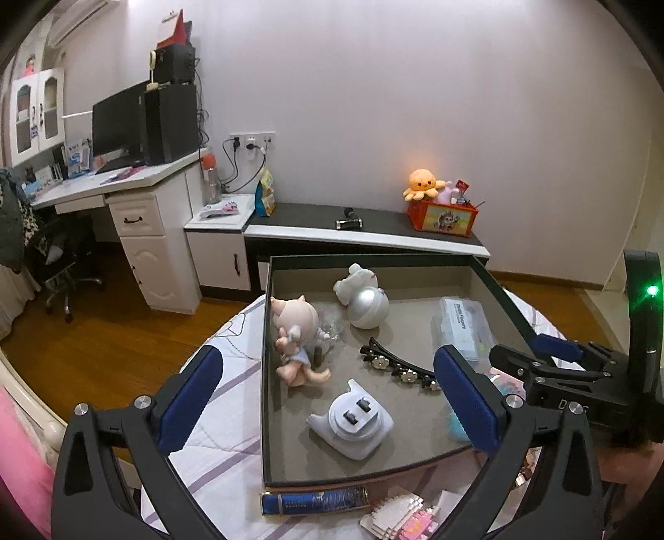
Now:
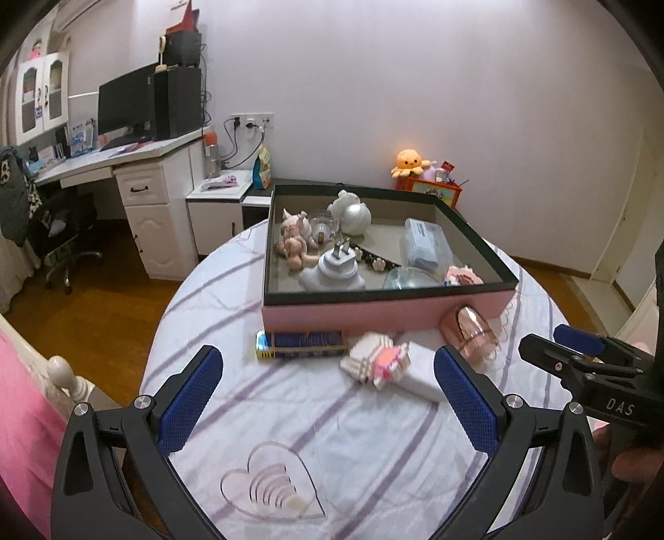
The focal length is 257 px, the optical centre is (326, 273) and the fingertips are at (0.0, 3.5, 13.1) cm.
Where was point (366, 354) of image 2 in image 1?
[391, 524]
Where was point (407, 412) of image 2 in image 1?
out of view
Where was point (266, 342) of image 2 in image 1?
[272, 506]
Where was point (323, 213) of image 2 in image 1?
[328, 294]
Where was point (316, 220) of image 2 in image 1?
[321, 308]
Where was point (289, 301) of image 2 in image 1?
[296, 485]
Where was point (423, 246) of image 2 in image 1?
[464, 344]
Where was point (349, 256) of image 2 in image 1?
[368, 416]
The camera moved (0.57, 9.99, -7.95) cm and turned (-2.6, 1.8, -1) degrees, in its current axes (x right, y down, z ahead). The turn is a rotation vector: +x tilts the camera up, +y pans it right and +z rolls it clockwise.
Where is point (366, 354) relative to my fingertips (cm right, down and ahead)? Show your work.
In image 1: (391, 524)
Lens distortion: too large to triangulate
Depth by eye ≈ 19.4 cm
Right of the camera ≈ 3.1 cm
Down from the camera ≈ 6.3 cm
From the fingertips = (right, down, depth) - fingertips = (3.1, 6.3, 19.4) - (0.0, 3.5, 13.1) = (3.1, 2.8, 6.3) cm
Between the fingers? no
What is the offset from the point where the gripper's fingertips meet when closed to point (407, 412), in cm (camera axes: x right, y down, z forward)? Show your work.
In image 1: out of view, so can't triangulate
Depth by eye ≈ 17.8 cm
Right of the camera ≈ 6.5 cm
Down from the camera ≈ 11.2 cm
From the fingertips = (right, down, depth) - fingertips = (6.5, 11.2, 17.8) - (0.0, 3.5, 13.1) = (6.5, 7.7, 4.7) cm
Between the fingers? no
